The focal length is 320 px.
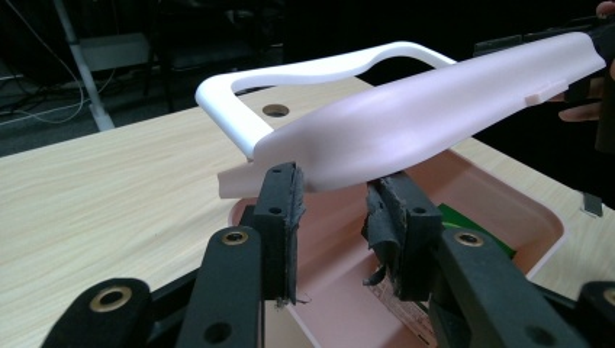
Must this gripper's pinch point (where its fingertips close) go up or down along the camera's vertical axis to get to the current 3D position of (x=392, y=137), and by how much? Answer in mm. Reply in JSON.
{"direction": "up", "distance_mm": 19}

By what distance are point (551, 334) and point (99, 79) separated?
196.9 cm

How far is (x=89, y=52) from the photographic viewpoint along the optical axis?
1.37m

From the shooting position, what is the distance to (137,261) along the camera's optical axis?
323 millimetres

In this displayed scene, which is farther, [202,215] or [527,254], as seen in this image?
[202,215]

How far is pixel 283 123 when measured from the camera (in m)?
0.55

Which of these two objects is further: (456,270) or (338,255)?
(338,255)

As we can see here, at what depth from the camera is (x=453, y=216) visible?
0.30m

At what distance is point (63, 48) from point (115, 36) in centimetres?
32.3

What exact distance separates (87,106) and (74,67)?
8.18 inches

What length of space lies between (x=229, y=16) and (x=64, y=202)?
55.96 inches

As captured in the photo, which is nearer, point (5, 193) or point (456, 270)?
point (456, 270)

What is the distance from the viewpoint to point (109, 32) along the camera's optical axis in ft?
5.28

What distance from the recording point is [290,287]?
0.260 ft

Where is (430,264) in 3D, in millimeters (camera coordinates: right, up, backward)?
(30, -22, -76)

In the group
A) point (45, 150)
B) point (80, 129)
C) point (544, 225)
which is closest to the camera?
point (544, 225)

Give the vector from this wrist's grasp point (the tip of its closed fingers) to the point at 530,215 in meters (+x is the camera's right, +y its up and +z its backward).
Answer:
(0.175, -0.027, -0.146)

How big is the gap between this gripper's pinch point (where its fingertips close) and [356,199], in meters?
0.23

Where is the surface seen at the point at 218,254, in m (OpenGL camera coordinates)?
(-0.018, -0.016, -0.063)

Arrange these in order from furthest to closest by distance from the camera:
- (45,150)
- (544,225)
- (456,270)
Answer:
(45,150) → (544,225) → (456,270)

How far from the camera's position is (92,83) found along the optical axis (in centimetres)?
142.0

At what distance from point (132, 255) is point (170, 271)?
4.7cm

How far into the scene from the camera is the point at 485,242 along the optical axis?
0.07 metres

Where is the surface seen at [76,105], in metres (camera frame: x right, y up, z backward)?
(-1.214, 0.363, -1.637)

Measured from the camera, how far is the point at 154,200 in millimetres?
388

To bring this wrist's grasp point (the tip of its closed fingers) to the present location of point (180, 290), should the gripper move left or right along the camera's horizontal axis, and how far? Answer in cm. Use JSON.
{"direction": "left", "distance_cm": 3.6}

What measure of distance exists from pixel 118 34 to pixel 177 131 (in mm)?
1514
